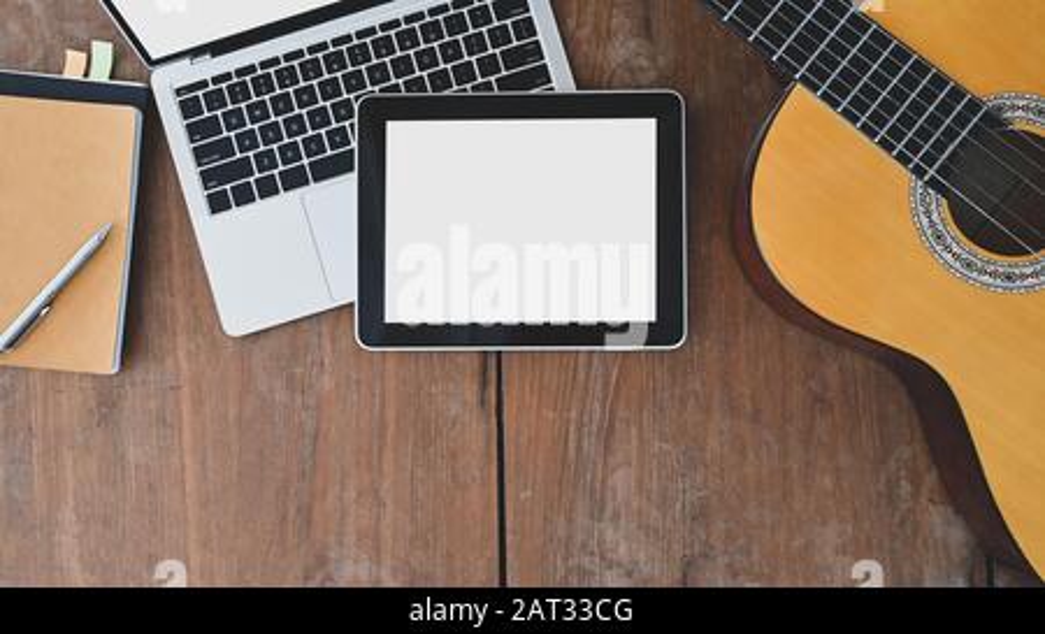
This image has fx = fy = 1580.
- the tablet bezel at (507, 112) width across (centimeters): 23.8
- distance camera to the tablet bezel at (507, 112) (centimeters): 115.6
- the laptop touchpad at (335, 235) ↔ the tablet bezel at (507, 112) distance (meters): 0.159
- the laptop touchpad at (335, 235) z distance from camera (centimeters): 118.4
